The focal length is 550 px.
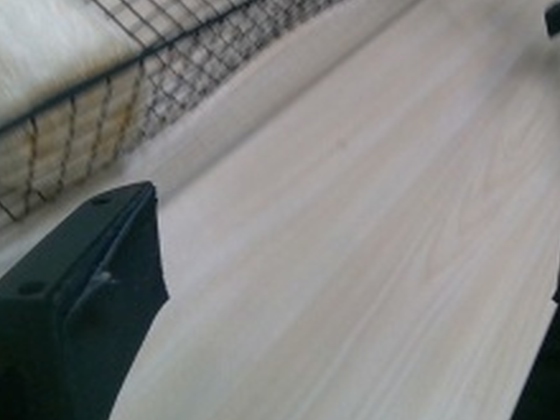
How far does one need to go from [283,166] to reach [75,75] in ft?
0.403

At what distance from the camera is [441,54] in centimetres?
37.6

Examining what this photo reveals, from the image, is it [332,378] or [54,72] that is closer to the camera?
[54,72]

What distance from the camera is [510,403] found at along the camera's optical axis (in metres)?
0.267

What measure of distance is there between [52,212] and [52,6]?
0.078 meters

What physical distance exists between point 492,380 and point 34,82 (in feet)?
0.780

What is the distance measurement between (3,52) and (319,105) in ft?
0.559

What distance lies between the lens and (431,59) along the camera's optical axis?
368 mm

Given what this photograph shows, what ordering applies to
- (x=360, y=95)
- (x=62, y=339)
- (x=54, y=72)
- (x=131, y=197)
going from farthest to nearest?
(x=360, y=95), (x=54, y=72), (x=131, y=197), (x=62, y=339)

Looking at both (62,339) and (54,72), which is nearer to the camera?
(62,339)

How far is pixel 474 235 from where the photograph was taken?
30.8 centimetres

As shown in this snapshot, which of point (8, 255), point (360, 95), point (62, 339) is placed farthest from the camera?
point (360, 95)

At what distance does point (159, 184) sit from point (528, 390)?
258 millimetres

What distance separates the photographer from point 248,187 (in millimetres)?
260

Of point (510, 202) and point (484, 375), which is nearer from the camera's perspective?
point (484, 375)

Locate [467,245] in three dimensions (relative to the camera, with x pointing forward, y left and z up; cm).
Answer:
(30.2, -10.4, -2.0)

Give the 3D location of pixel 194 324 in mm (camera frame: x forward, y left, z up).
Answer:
(222, 33, -45)

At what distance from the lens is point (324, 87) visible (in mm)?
312

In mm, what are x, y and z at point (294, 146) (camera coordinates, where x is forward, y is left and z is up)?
(283, -7, 33)

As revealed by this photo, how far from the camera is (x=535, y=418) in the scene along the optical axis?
0.334 metres

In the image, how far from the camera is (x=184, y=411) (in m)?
0.207

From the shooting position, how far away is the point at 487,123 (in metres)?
0.362

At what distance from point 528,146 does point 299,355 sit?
0.235m
